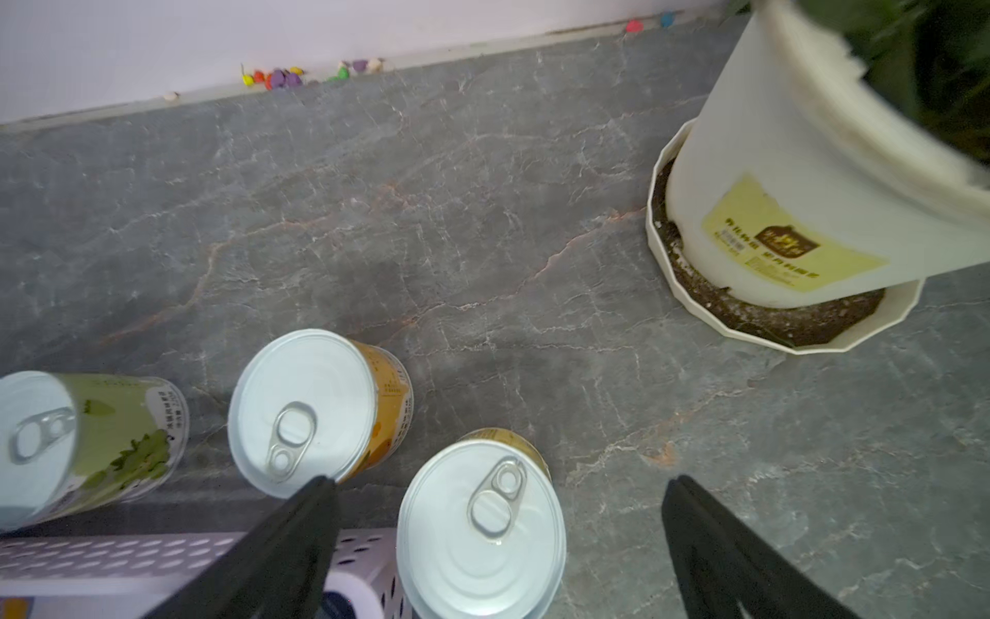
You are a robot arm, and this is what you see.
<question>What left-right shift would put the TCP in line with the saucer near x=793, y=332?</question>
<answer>right by 7.2 inches</answer>
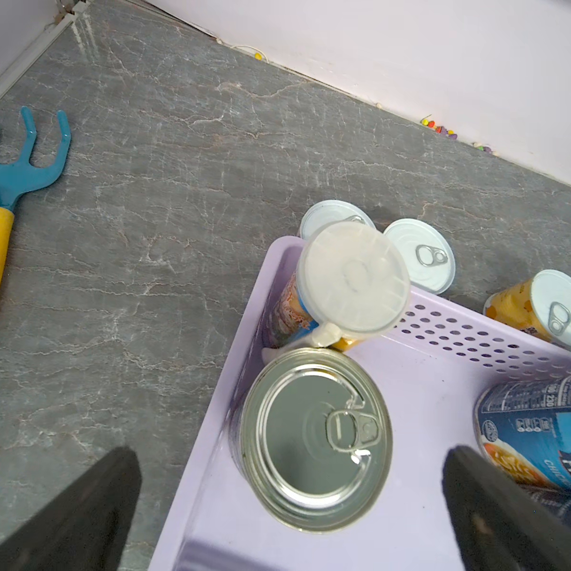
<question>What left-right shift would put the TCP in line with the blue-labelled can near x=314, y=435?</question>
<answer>right by 0.6 inches</answer>
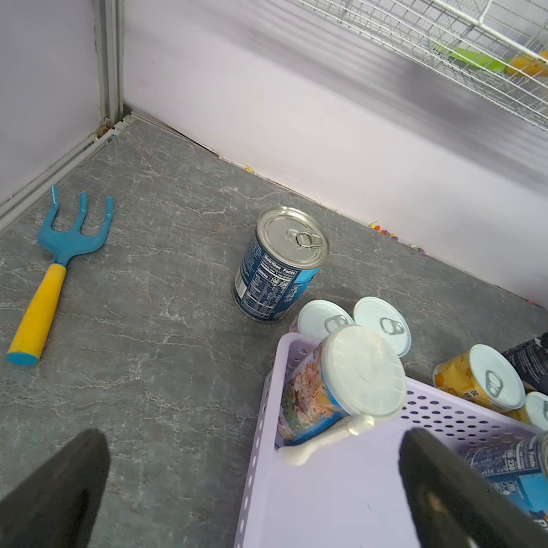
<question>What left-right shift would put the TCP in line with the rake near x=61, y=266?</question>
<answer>left by 8.1 inches</answer>
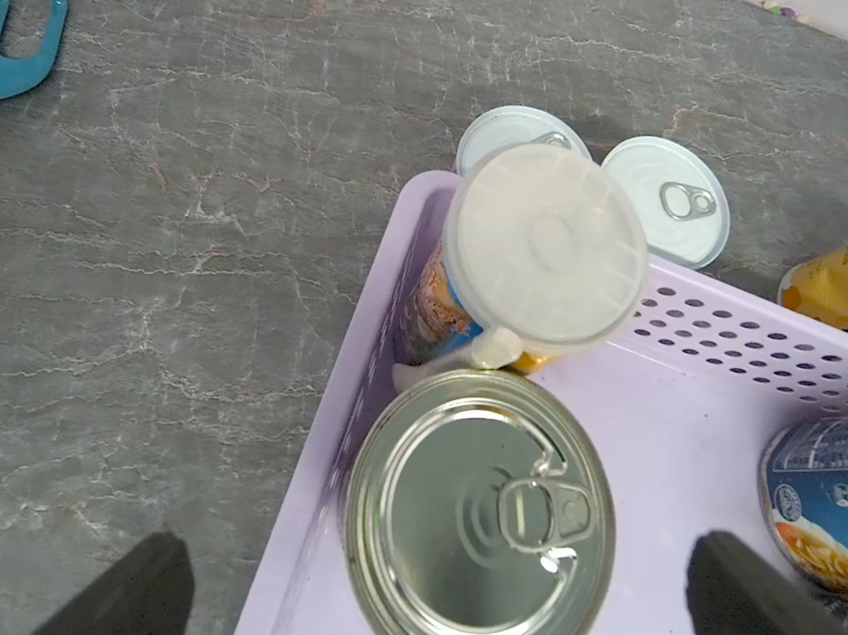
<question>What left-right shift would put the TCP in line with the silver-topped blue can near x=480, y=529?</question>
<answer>right by 0.6 inches</answer>
